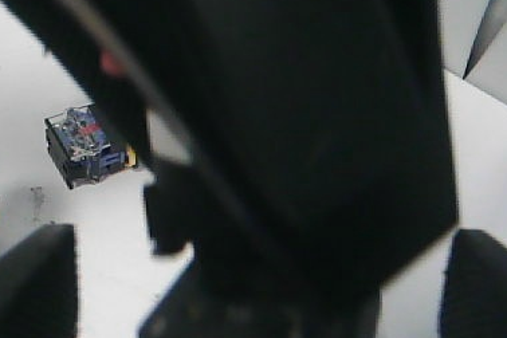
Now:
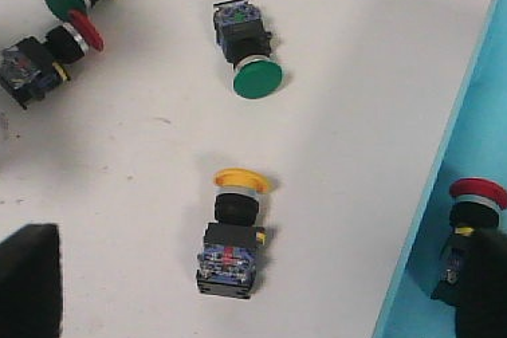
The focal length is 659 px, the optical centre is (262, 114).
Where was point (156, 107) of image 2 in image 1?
hidden
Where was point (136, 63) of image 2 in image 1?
hidden
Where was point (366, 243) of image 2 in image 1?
out of view
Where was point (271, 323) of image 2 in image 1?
out of view
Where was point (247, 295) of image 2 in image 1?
out of view
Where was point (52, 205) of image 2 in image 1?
hidden
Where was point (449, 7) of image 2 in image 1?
out of view
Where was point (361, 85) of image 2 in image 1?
hidden
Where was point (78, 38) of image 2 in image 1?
hidden
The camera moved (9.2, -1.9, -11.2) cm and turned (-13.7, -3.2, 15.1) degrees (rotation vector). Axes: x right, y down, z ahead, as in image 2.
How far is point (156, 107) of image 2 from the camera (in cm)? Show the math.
Same point in image 1: hidden, so can't triangulate
Estimated depth ≈ 49.9 cm
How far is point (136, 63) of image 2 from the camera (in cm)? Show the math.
Same point in image 1: hidden, so can't triangulate
Estimated depth ≈ 52.1 cm
